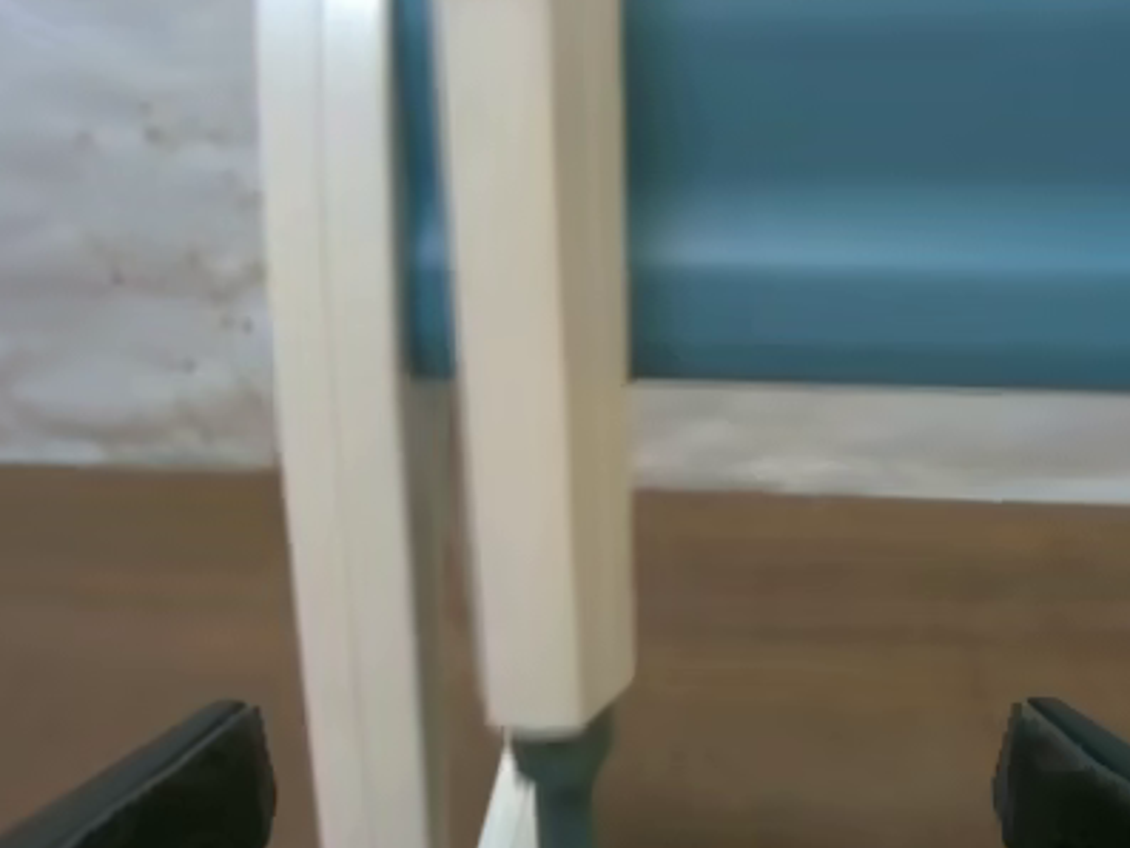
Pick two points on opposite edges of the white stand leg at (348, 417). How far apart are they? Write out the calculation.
True size: about 2.7 cm
Opposite edges: (279, 423), (443, 411)
Size in pixels = sqrt((443 - 279)^2 + (423 - 411)^2) = 164 px
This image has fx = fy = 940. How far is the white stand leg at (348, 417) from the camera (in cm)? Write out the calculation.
Depth = focal length * true size / size in pixels = 940 * 2.7 / 164 = 15.5 cm
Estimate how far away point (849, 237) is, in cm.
14.1
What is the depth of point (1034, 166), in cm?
13.7
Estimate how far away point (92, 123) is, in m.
0.440
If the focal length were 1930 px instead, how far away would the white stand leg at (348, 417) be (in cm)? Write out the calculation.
Depth = focal length * true size / size in pixels = 1930 * 2.7 / 164 = 31.8 cm
